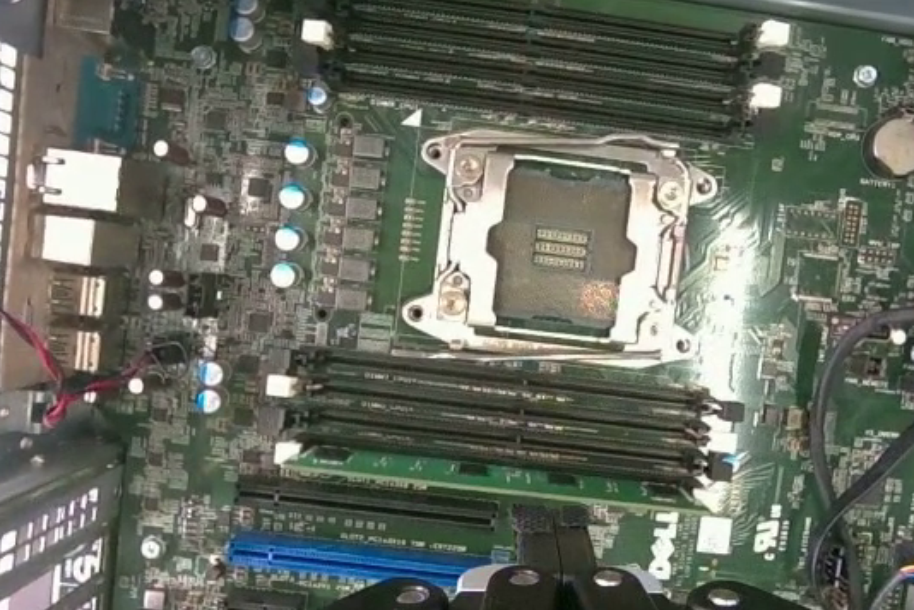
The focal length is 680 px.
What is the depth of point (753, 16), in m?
0.230
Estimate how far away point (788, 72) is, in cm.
23.6
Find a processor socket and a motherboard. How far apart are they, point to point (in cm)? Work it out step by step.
Processor socket: at (562, 235), depth ≈ 23.2 cm
Motherboard: at (481, 256), depth ≈ 22.6 cm
Difference across the image ≈ 2.8 cm
Depth difference = 23.2 - 22.6 = 0.6 cm
Straight-line distance = √(difference across the image² + depth difference²) = √(2.8² + 0.6²) = 2.9 cm
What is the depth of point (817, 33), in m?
0.235
